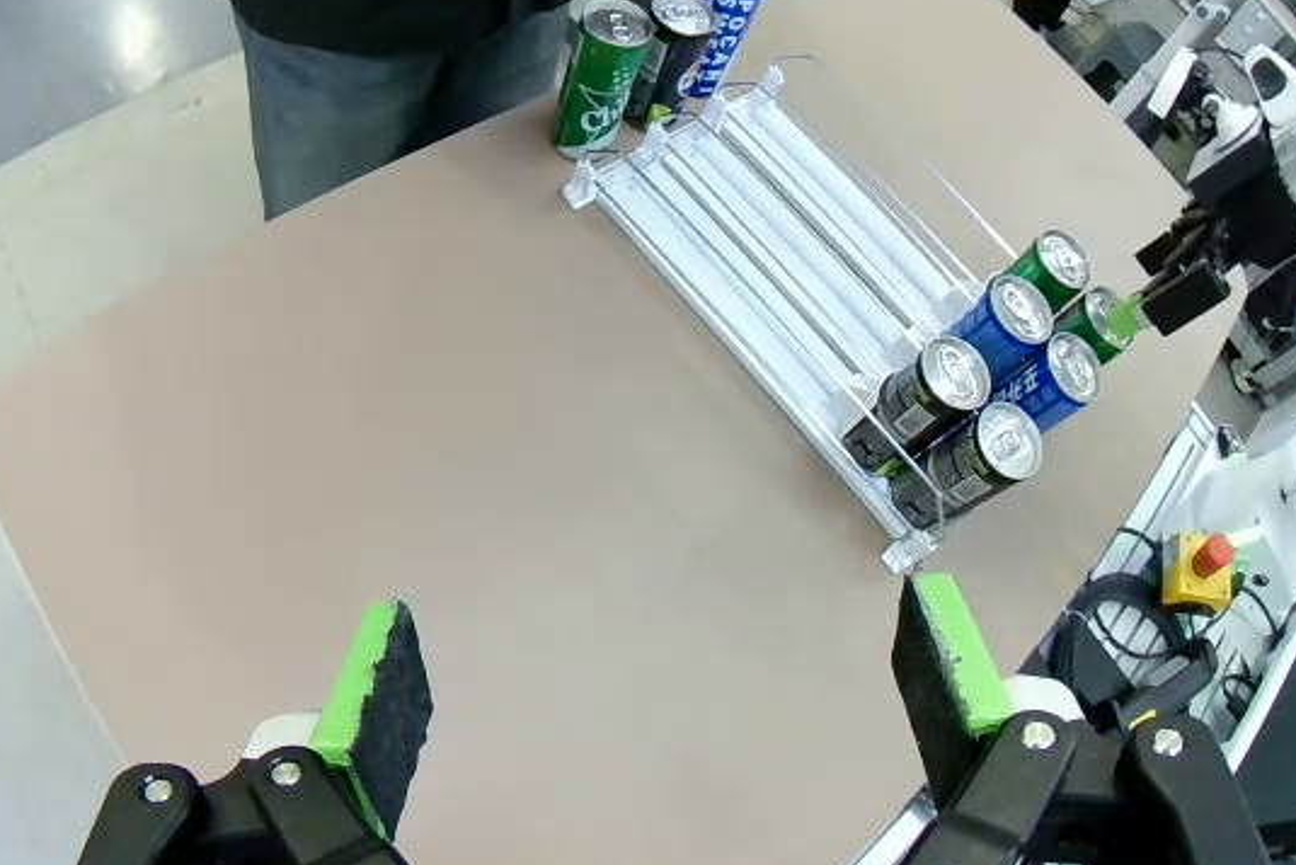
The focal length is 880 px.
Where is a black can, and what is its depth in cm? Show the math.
Location: (945, 384)
Edges: (892, 375), (938, 435)
Size in the image = √((938 - 892)² + (435 - 375)²) = 76 px
Physical size ≈ 4.9 cm
Depth = focal length × physical size / size in the image = 880 × 4.9 / 76 = 56.7 cm
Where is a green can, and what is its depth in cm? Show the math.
Location: (618, 27)
Edges: (568, 69), (630, 90)
Size in the image = √((630 - 568)² + (90 - 69)²) = 65 px
Physical size ≈ 4.8 cm
Depth = focal length × physical size / size in the image = 880 × 4.8 / 65 = 65.0 cm
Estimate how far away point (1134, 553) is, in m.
0.827
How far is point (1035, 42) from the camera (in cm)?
96.2
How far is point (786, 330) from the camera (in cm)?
65.6
